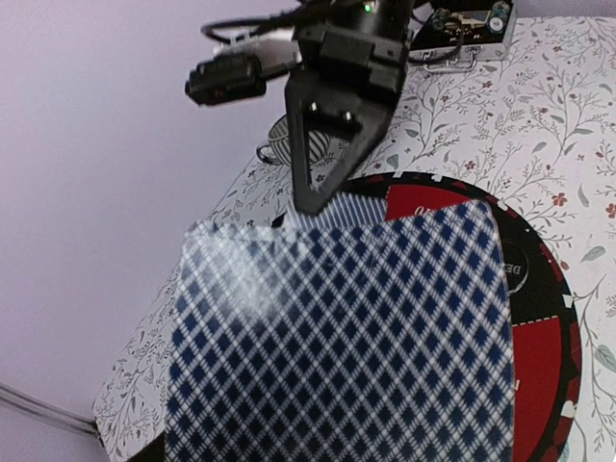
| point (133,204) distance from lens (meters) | 0.54 |
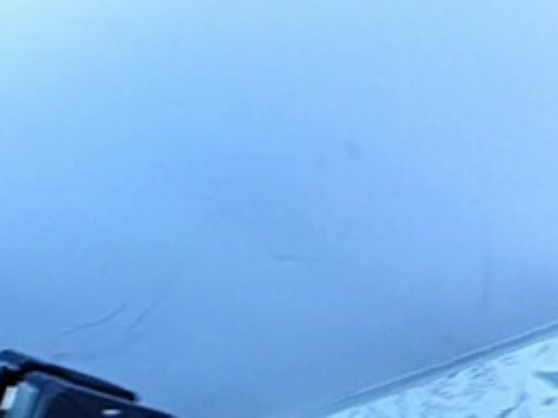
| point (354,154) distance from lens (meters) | 0.59 |
